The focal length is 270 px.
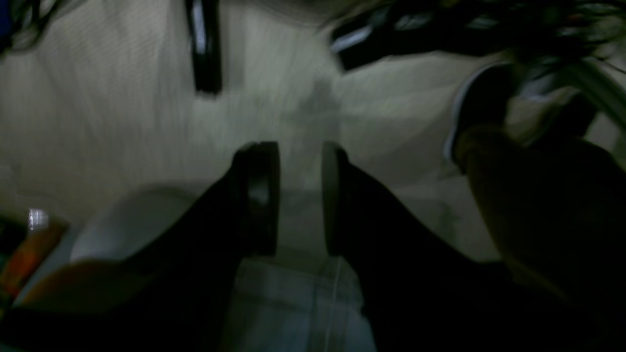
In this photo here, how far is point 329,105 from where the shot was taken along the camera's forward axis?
25.3 cm

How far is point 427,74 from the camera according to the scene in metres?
0.226

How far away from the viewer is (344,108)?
253 mm

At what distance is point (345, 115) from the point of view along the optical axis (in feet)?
0.846

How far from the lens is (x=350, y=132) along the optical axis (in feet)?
0.884

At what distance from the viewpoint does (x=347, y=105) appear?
0.251 m

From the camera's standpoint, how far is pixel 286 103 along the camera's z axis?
256 millimetres

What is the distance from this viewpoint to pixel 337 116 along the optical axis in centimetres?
25.9

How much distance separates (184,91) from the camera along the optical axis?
0.263 m
